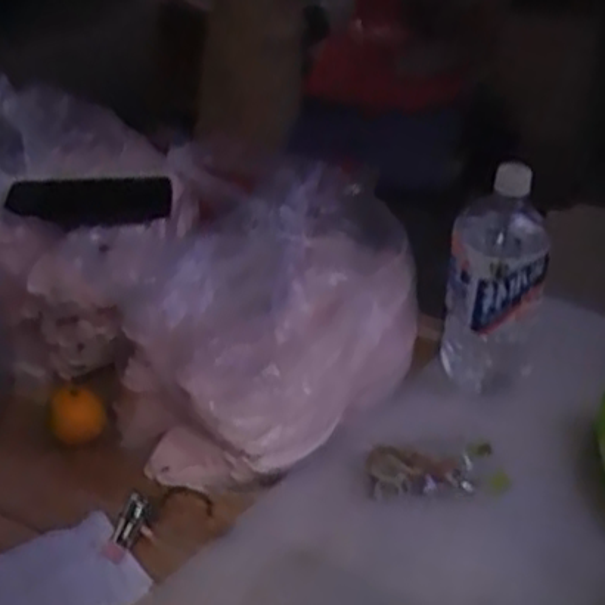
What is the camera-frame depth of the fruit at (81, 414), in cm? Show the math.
Edge pixels: (71, 384), (71, 446)
Physical size parallel to the image plane ≈ 5.3 cm
Size in pixels = 446 - 384 = 62 px
Focal length ≈ 940 px
Distance from the camera = focal length × physical size / size in pixels = 940 × 5.3 / 62 = 80.4 cm
